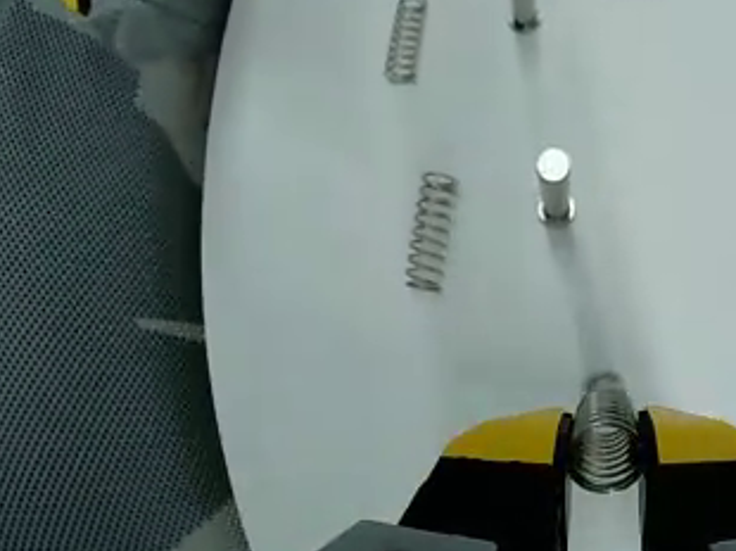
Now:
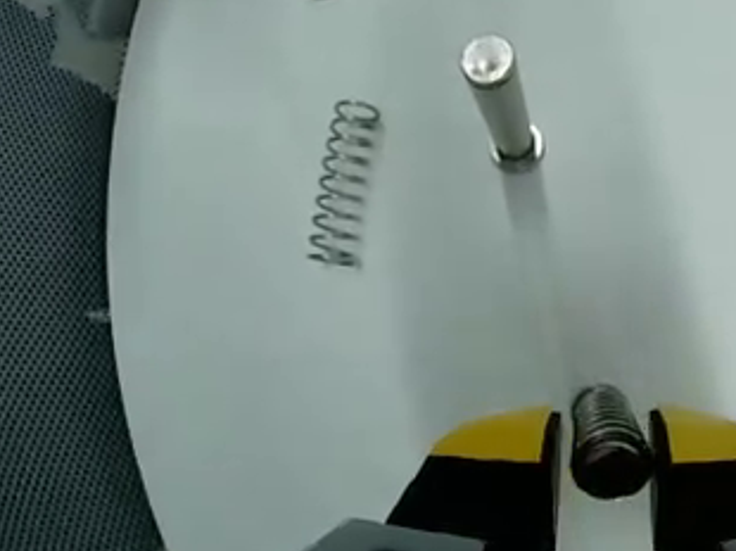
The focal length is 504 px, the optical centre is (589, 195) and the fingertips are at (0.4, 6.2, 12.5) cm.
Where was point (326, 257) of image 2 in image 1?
[418, 285]
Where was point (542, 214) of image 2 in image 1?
[576, 259]
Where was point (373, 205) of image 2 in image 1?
[453, 249]
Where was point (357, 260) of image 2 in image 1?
[441, 289]
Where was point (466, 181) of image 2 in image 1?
[521, 232]
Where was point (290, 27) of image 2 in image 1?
[371, 105]
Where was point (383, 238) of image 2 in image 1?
[460, 274]
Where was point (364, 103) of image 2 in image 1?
[444, 173]
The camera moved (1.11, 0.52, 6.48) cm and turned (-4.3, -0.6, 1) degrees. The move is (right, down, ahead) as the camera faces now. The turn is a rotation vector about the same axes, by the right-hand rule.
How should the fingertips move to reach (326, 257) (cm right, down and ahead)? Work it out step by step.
Match in image 1: (418, 285)
Lens distortion: too large to triangulate
Estimated depth ~ 14.2 cm
Right of the camera ~ -8.2 cm
Down from the camera ~ 2.0 cm
From the fingertips = (right, down, depth) - fingertips = (-8.2, 2.0, 14.2) - (0.4, 6.2, 12.5) = (-8.6, -4.2, 1.7) cm
If I closed now, would that point be between the fingertips? no
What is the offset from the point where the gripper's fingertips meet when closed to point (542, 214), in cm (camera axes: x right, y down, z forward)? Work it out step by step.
Match in image 1: (576, 259)
Lens distortion: small
Corrected for the turn = (576, 259) rotated by (4.3, 0.6, -1) degrees = (582, 221)
Shift in x = 582 - 542 = 40 px
Pixels from centre = 582 - 589 = -7 px
Depth = (focal length * move right - pixels from centre * move ahead) / shift = (504 * 1.11 - (-7) * 6.48) / 40 = (559.44 - (-45.36)) / 40 = 604.8 / 40 = 15.1 cm
Right of the camera = (x - centre x) * depth / focal length = (542 - 589) * 15.1 / 504 = -1.4 cm
Down from the camera = (y - centre y) * depth / focal length = (214 - 195) * 15.1 / 504 = 0.6 cm
From the fingertips = (right, down, depth) - fingertips = (-1.4, 0.6, 15.1) - (0.4, 6.2, 12.5) = (-1.8, -5.6, 2.6) cm
If I closed now, would that point be between the fingertips? no
